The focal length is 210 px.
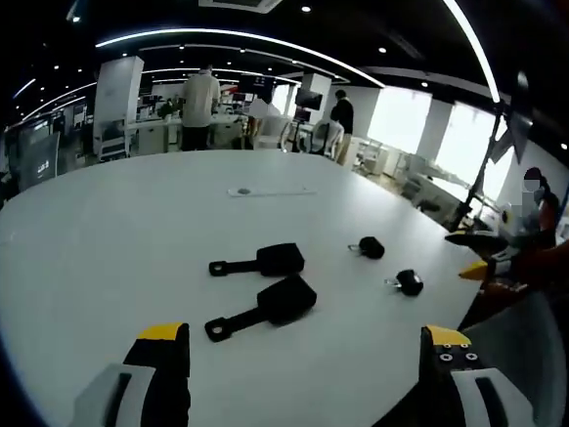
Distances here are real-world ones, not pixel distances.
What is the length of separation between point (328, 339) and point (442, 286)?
12.16 inches

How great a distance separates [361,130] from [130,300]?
5.938m

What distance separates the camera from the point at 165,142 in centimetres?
265.4

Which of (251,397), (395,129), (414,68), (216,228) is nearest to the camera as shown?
(251,397)

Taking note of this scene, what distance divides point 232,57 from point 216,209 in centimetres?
614.3

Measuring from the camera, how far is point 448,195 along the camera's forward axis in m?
1.614

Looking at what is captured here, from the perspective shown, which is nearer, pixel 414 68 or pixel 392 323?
pixel 392 323

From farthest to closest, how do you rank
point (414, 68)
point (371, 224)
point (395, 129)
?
point (395, 129), point (414, 68), point (371, 224)

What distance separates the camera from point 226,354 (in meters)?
0.195

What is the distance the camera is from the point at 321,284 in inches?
12.58

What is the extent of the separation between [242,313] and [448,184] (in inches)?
114.84

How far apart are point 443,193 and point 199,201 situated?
2.171m

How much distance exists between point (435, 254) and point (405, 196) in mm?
1972

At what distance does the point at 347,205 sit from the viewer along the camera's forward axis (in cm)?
62.1

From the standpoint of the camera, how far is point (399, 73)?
11.321ft

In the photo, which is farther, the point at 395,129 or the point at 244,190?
the point at 395,129

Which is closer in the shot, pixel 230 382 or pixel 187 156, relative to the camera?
pixel 230 382

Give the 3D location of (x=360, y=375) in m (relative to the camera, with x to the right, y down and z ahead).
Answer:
(0.088, 0.197, 0.183)

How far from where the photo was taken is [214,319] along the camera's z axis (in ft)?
0.770

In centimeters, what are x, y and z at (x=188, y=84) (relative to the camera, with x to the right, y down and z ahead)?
(-119.1, -156.9, 196.1)

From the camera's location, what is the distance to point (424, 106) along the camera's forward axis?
345.0cm

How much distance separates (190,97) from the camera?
203.2 cm

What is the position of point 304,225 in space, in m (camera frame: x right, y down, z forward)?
(0.046, 0.027, 0.476)
